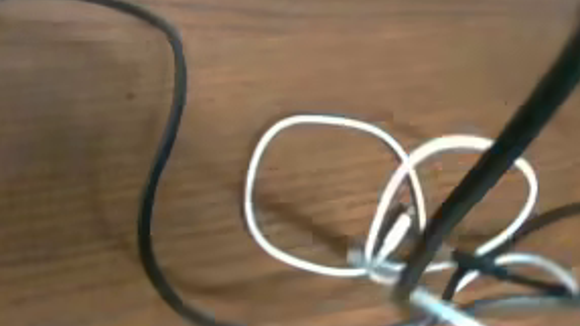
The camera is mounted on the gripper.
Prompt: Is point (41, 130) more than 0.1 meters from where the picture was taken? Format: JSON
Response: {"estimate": true}

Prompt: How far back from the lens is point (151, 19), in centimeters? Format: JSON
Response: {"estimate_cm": 34}

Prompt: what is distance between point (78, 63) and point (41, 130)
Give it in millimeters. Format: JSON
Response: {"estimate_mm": 38}

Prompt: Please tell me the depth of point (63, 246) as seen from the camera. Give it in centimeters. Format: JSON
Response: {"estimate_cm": 28}

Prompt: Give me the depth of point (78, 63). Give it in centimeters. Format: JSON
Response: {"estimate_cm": 32}

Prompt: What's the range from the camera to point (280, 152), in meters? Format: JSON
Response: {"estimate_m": 0.33}

